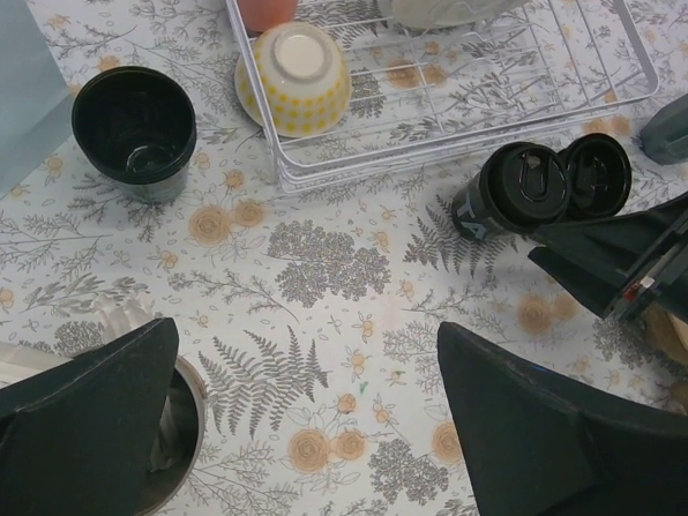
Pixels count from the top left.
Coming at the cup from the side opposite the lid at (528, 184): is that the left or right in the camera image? Left
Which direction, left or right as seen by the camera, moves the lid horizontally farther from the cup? Right
